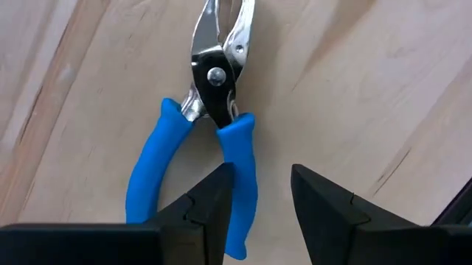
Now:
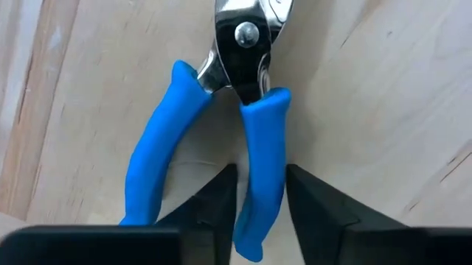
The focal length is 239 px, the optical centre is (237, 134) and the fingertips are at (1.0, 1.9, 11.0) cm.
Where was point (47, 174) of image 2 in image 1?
[41, 187]
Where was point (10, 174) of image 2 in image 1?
[6, 187]
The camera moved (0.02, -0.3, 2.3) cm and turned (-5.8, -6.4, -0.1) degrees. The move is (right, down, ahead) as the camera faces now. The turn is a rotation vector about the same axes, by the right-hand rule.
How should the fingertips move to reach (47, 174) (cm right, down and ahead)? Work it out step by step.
Match in image 1: (41, 187)
Lens distortion: small
Corrected for the turn = (41, 187) rotated by (5.8, 6.4, 0.1) degrees = (85, 159)
Shift in x = 85 - 47 = 38 px
Pixels from centre = 85 - 237 = -152 px
Depth = (focal length * move right - pixels from centre * move ahead) / shift = (239 * 0.02 - (-152) * 2.3) / 38 = (4.78 - (-349.6)) / 38 = 354.38 / 38 = 9.3 cm
Right of the camera = (x - centre x) * depth / focal length = (47 - 237) * 9.3 / 239 = -7.4 cm
Down from the camera = (y - centre y) * depth / focal length = (174 - 134) * 9.3 / 239 = 1.6 cm
Offset = (right, down, depth) - fingertips = (-7.4, 1.6, 9.3) - (1.0, 1.9, 11.0) = (-8.4, -0.3, -1.7) cm
Is that point where the fingertips would close? no
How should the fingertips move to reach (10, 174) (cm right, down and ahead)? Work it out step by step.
Match in image 1: (6, 187)
Lens distortion: small
Corrected for the turn = (6, 187) rotated by (5.8, 6.4, 0.1) degrees = (56, 158)
Shift in x = 56 - 10 = 46 px
Pixels from centre = 56 - 237 = -181 px
Depth = (focal length * move right - pixels from centre * move ahead) / shift = (239 * 0.02 - (-181) * 2.3) / 46 = (4.78 - (-416.3)) / 46 = 421.08 / 46 = 9.2 cm
Right of the camera = (x - centre x) * depth / focal length = (10 - 237) * 9.2 / 239 = -8.7 cm
Down from the camera = (y - centre y) * depth / focal length = (174 - 134) * 9.2 / 239 = 1.5 cm
Offset = (right, down, depth) - fingertips = (-8.7, 1.5, 9.2) - (1.0, 1.9, 11.0) = (-9.7, -0.4, -1.8) cm
Is that point where the fingertips would close? no
